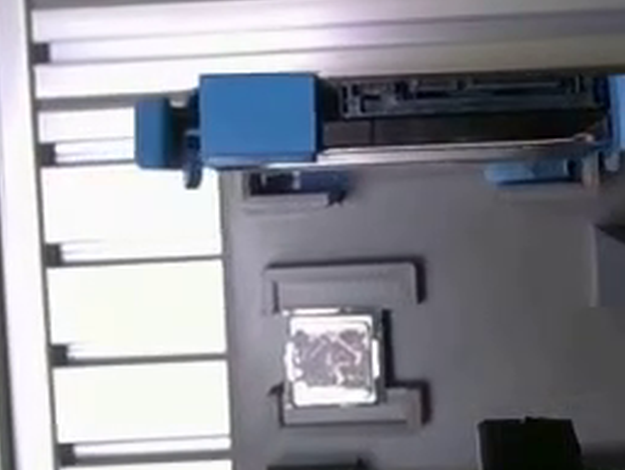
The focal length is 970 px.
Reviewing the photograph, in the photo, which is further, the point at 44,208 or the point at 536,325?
the point at 44,208

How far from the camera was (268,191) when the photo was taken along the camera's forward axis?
1.198ft

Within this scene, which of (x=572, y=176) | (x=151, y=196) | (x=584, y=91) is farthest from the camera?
(x=151, y=196)

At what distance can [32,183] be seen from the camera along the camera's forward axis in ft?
1.29

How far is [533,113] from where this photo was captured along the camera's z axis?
213 mm

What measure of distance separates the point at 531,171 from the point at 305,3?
10.9 centimetres

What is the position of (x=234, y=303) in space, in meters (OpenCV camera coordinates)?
(-0.028, 0.025, 0.378)

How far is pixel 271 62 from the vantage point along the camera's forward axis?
0.38 m

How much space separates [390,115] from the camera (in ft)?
0.72

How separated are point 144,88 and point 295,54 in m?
0.06

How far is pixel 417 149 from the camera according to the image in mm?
219

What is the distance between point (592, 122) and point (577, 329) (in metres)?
0.17

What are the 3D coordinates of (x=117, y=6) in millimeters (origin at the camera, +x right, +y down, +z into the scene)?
(-75, -89, 382)

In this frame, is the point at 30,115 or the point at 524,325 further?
the point at 30,115

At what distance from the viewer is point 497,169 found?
0.36 m

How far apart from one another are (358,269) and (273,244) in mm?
35

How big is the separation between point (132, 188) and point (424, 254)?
0.12 m

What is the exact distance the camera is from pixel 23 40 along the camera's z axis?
15.22 inches

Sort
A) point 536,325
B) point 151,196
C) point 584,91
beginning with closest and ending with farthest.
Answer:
point 584,91, point 536,325, point 151,196

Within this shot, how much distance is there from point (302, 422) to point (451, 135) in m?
0.18

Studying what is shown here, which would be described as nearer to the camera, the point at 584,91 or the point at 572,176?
the point at 584,91

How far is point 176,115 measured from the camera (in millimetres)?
223

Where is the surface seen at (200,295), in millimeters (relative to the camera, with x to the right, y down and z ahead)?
(-42, 23, 387)
